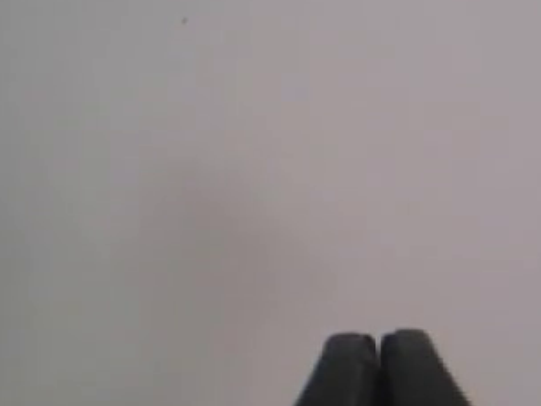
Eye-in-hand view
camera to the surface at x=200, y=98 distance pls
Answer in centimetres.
about 64.6 centimetres
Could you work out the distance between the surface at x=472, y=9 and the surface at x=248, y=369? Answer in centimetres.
about 31.2 centimetres
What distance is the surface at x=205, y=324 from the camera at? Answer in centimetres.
about 67.6 centimetres
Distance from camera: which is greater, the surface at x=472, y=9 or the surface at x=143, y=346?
the surface at x=143, y=346
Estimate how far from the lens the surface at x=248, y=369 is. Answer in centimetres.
about 67.3 centimetres
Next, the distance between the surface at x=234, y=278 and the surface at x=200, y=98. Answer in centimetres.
about 13.6 centimetres
